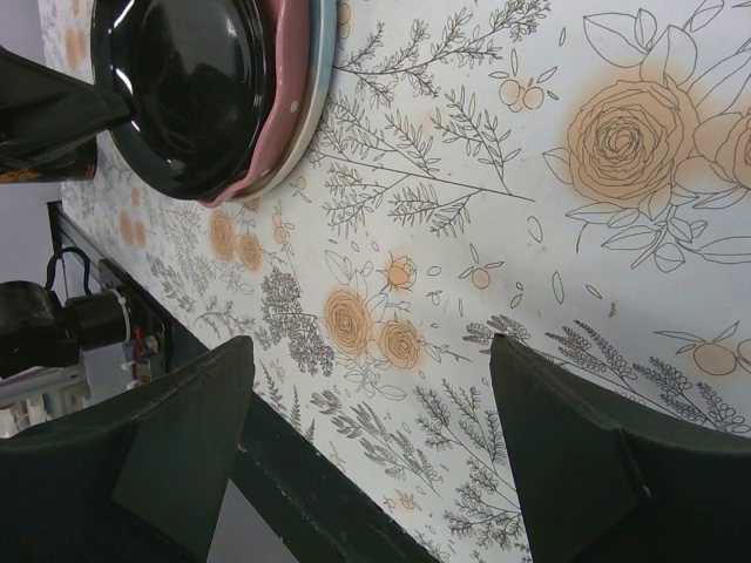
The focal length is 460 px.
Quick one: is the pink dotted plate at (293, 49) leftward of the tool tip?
Yes

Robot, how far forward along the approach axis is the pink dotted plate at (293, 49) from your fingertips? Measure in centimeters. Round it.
16cm

